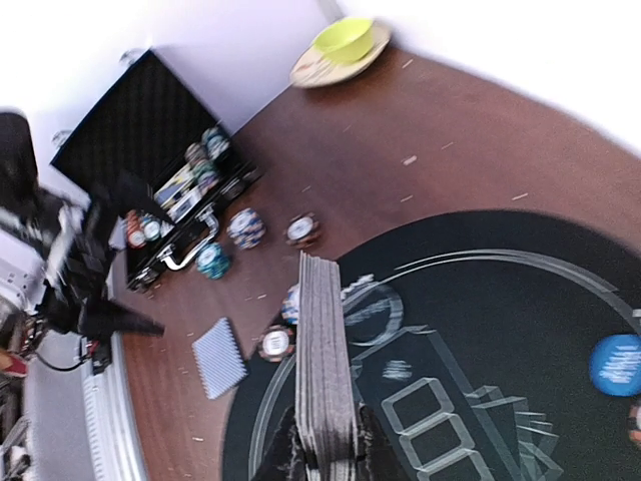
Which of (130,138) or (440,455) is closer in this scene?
(440,455)

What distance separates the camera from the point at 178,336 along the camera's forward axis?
433 mm

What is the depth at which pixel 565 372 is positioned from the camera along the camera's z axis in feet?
0.68

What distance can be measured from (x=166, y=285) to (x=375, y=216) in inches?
13.69

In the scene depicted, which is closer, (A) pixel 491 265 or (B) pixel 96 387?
(A) pixel 491 265

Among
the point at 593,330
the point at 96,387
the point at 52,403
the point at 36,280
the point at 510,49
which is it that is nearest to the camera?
the point at 593,330

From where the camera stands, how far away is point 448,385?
0.822 feet

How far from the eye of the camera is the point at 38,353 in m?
0.66

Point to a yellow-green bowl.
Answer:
(346, 41)

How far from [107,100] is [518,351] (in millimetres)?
705

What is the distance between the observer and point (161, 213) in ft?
0.84

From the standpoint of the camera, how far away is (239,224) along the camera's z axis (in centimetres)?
43.8

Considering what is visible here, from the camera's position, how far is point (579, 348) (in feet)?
0.69

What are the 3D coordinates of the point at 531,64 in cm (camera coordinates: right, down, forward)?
(24.6, -20.7, 31.9)

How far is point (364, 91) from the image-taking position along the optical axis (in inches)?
19.75

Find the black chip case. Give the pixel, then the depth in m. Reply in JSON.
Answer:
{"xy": [115, 114], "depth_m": 0.523}

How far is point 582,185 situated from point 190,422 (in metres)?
0.51

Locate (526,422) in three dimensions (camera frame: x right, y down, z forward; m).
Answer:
(0.155, 0.142, 0.204)

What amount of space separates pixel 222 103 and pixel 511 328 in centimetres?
64.3
